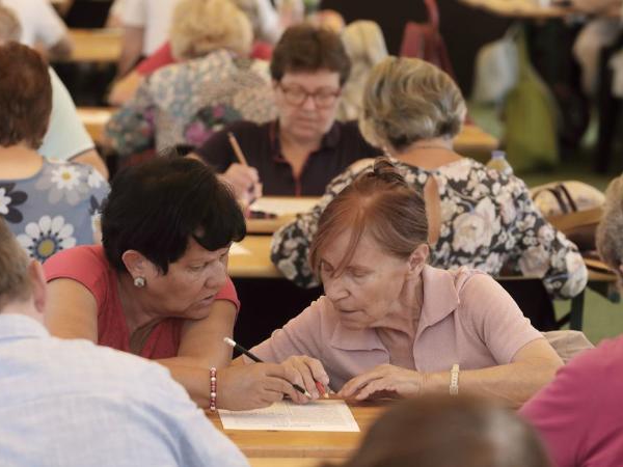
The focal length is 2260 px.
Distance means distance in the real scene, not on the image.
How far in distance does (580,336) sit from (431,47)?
6382 millimetres

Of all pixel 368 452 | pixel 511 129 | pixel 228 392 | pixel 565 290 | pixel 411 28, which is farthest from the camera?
pixel 511 129

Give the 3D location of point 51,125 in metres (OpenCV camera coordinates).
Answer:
(-0.84, -0.35, 7.25)

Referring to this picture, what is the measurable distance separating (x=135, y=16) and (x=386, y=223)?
24.4 feet

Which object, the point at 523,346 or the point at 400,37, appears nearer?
the point at 523,346

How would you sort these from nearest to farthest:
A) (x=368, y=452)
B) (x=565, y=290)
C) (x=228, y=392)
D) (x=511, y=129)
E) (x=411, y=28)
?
(x=368, y=452) → (x=228, y=392) → (x=565, y=290) → (x=411, y=28) → (x=511, y=129)

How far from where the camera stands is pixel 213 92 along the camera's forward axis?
8836mm

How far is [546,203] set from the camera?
7270mm

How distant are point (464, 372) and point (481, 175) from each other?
1817 millimetres

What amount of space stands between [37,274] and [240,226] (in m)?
1.12

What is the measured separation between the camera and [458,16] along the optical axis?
1979cm

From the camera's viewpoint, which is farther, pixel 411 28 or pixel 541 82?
pixel 541 82

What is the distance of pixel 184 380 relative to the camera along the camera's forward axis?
167 inches

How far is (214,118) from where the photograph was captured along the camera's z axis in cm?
885

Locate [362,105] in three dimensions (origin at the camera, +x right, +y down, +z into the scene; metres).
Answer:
(0.15, -0.37, 6.56)

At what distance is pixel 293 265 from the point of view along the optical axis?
6368 millimetres

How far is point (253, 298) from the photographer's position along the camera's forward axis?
23.5 feet

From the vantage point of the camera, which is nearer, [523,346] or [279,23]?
[523,346]

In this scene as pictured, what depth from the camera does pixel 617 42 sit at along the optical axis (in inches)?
600

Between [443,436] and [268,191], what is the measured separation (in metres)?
5.90

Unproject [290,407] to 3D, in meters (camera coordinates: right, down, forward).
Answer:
(-0.04, 0.33, 4.26)

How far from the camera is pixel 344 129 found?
788 centimetres

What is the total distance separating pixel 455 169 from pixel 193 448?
3093 millimetres
